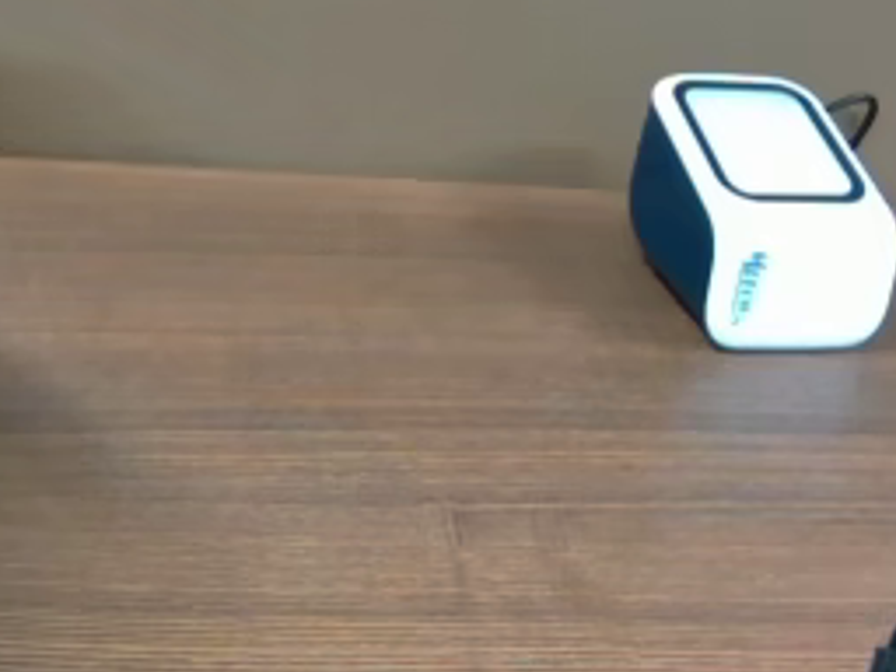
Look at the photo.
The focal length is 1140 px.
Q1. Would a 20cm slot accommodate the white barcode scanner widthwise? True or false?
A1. true

